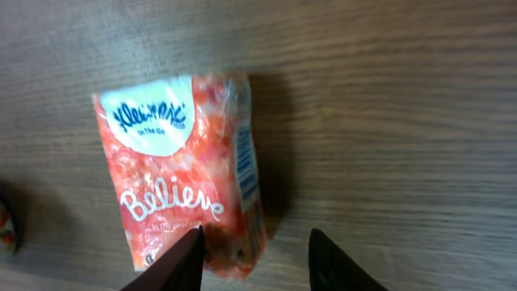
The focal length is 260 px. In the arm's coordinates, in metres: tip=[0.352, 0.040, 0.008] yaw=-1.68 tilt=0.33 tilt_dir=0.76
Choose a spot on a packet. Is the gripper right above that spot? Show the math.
Packet: at (174, 120)
Spot straight below the gripper: (255, 241)
Error right in the image ≈ -0.025 m
Error up in the image ≈ 0.044 m
Image right, in the arm's axes = (cos(yaw), sin(yaw)) = (cos(-1.68), sin(-1.68)) = (-0.109, -0.994)
Image up, in the arm's axes = (-sin(yaw), cos(yaw)) = (0.994, -0.109)
Move = error right · image right + error up · image up = -0.025 · (-0.109, -0.994) + 0.044 · (0.994, -0.109) = (0.046, 0.020) m
Target = tip + move = (0.352, 0.040) + (0.046, 0.020) = (0.398, 0.060) m
Length of the move = √(0.046² + 0.020²) = 0.050 m
Lined up (within 0.02 m)? 0.050 ≥ 0.02, so no
